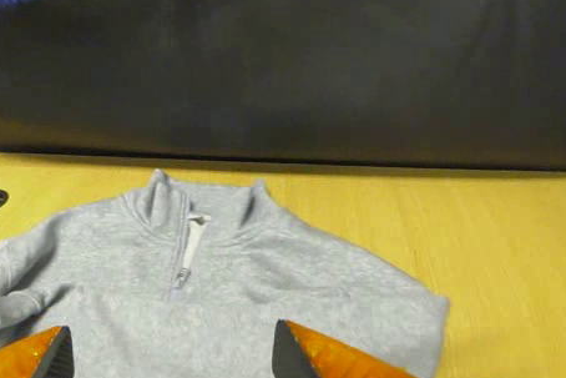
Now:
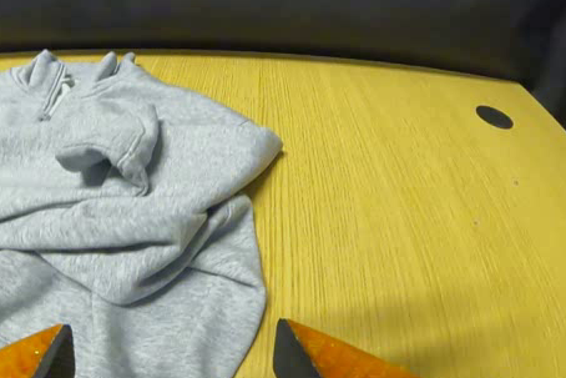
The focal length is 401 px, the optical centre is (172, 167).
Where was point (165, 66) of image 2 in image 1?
[295, 194]
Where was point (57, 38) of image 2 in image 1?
[160, 145]
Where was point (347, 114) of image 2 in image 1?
[490, 248]
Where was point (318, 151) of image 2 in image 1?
[475, 304]
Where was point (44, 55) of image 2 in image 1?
[158, 177]
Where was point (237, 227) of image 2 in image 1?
out of view
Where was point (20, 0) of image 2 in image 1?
[122, 100]
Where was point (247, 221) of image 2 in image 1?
out of view
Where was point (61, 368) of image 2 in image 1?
on the gripper
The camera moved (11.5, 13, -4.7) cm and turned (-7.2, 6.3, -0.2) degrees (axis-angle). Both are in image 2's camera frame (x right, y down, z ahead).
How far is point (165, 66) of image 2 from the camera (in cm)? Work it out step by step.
In image 1: (295, 194)
Lens distortion: too large to triangulate
Estimated depth ≈ 56.0 cm
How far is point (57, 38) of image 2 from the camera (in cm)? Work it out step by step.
In image 1: (160, 145)
Lens distortion: too large to triangulate
Estimated depth ≈ 59.2 cm
